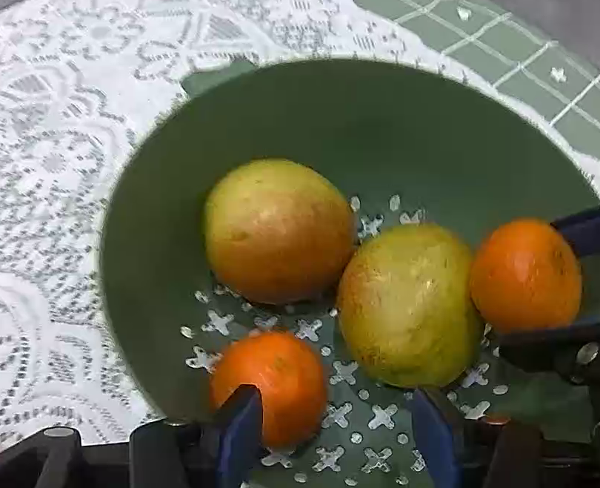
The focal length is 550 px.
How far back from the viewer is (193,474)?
100mm

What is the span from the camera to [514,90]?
370 mm

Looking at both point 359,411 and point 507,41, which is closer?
point 359,411

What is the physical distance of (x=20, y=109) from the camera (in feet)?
1.065

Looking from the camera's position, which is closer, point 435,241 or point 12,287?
point 435,241

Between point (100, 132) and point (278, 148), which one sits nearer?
point (278, 148)

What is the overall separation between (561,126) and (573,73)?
0.247 feet

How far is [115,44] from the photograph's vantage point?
0.370m

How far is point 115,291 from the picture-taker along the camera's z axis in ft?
0.564

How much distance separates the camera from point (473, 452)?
0.102m

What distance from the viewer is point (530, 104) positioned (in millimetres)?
363

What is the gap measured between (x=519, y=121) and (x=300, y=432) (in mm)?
162

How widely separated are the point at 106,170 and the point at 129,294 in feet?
0.460

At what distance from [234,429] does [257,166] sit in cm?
13.4

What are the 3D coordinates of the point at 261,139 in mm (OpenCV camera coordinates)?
(-17, -46, 243)

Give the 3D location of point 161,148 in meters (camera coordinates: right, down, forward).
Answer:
(-0.054, -0.037, 0.209)

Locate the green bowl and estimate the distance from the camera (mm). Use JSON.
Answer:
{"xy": [378, 120], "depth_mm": 257}

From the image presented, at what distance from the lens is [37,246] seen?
0.881 feet
